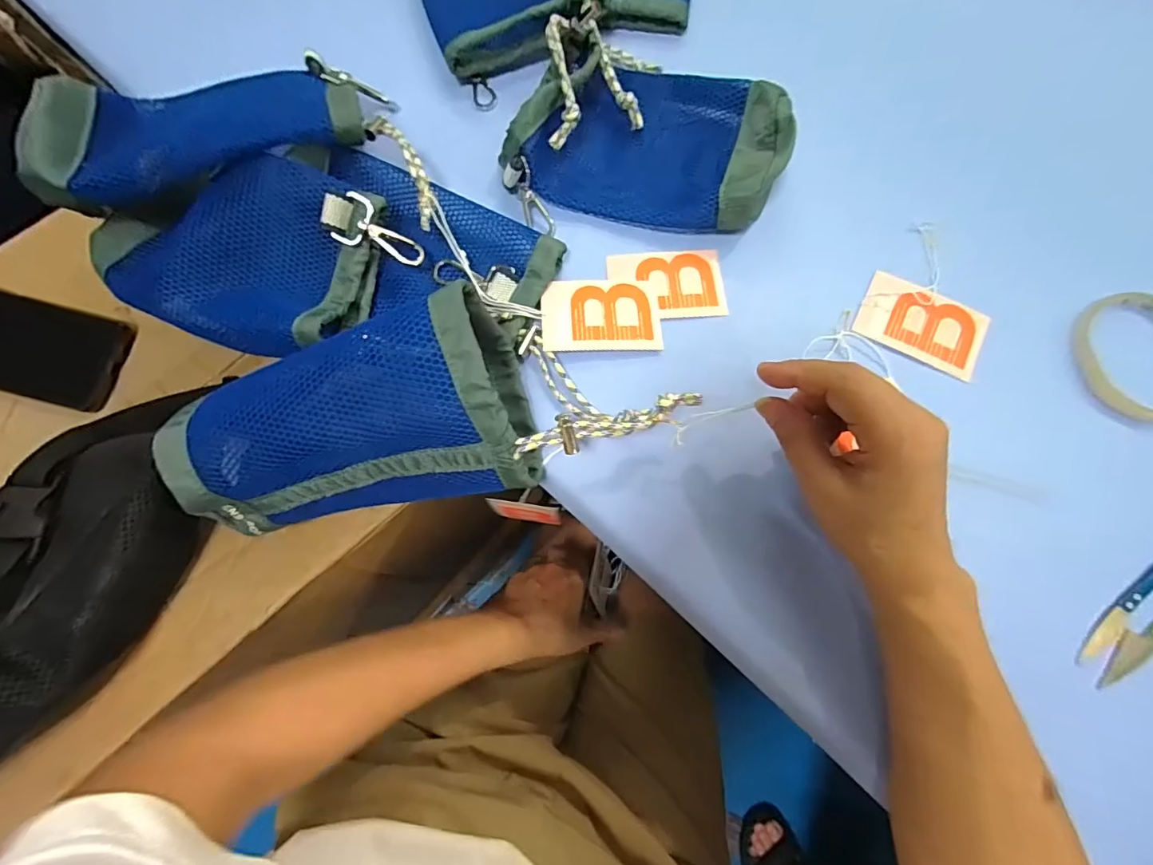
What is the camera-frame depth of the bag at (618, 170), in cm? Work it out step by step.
Opposite edges: (505, 138), (789, 161)
True size across the line of sight ≈ 21.2 cm
Size in pixels = √((789 - 505)² + (161 - 138)²) = 285 px
Focal length ≈ 500 px
Distance = focal length · true size / size in pixels = 500 · 21.2 / 285 = 37.2 cm
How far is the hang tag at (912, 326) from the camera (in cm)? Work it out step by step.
Opposite edges: (864, 298), (980, 350)
True size across the line of sight ≈ 8.7 cm
Size in pixels = √((980 - 864)² + (350 - 298)²) = 127 px
Distance = focal length · true size / size in pixels = 500 · 8.7 / 127 = 34.3 cm
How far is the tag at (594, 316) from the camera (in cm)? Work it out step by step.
Opposite edges: (541, 318), (659, 316)
True size across the line of sight ≈ 8.0 cm
Size in pixels = √((659 - 541)² + (318 - 316)²) = 118 px
Distance = focal length · true size / size in pixels = 500 · 8.0 / 118 = 33.9 cm
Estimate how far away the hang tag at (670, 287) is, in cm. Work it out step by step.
Opposite edges: (607, 278), (720, 271)
True size across the line of sight ≈ 8.0 cm
Size in pixels = √((720 - 607)² + (278 - 271)²) = 113 px
Distance = focal length · true size / size in pixels = 500 · 8.0 / 113 = 35.4 cm
